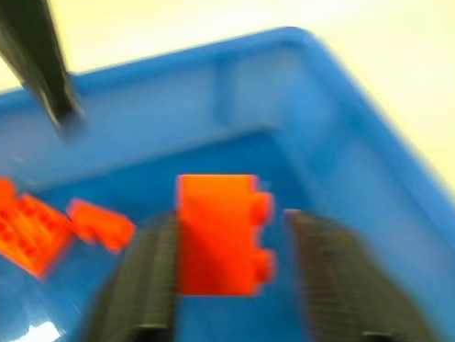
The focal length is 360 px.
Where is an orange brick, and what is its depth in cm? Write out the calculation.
Pixel: (221, 235)
Edge pixels: (227, 174), (227, 295)
Span in pixels = 295 − 174 = 121 px
Actual span ≈ 3.2 cm
Distance = focal length × actual span ÷ span in pixels = 360 × 3.2 ÷ 121 = 9.5 cm
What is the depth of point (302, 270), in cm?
8.5
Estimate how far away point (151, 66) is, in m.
0.170
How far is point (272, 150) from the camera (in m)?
0.213
